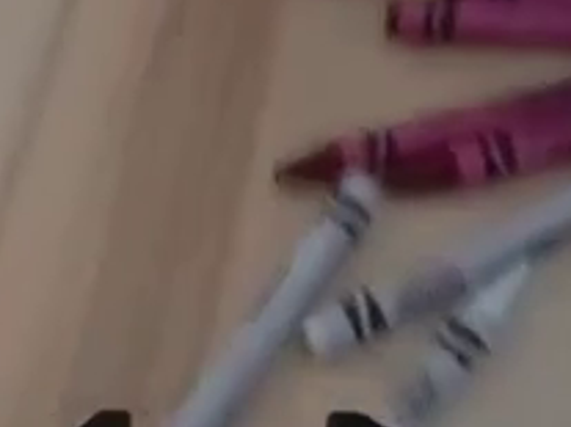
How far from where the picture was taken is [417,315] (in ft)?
0.581

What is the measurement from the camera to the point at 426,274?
18.1 cm

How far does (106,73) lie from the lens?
20.1 cm

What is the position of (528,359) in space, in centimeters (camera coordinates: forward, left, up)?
(17.4, -4.5, -2.8)

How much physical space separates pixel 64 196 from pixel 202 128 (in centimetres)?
3.3

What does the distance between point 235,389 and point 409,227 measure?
50 millimetres

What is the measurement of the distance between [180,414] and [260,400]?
0.016 meters

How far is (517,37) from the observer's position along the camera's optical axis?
20.2 centimetres

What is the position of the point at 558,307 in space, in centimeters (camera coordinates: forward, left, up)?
(17.9, -5.1, -1.8)

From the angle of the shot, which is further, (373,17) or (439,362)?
(373,17)

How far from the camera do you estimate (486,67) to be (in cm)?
20.3

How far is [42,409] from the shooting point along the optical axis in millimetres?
166

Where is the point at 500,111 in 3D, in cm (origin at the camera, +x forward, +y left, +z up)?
(19.1, -4.2, 2.0)

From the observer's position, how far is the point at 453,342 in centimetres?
17.1

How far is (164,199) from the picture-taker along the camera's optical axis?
0.187 meters

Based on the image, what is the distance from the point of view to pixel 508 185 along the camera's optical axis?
191 millimetres

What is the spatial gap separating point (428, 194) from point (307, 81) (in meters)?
0.037
